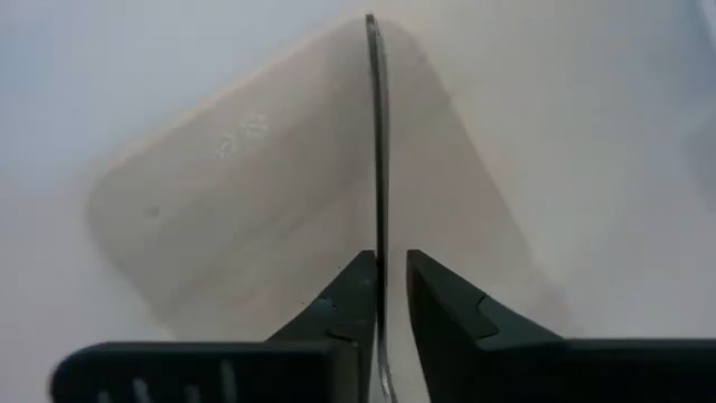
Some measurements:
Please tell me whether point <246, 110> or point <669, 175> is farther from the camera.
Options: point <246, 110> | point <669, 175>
point <669, 175>
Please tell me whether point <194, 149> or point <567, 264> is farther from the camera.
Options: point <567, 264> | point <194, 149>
point <567, 264>
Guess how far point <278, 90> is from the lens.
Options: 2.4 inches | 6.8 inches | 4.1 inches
4.1 inches
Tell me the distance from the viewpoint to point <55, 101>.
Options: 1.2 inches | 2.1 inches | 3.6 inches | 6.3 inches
3.6 inches
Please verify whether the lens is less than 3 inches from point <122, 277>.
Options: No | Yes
No
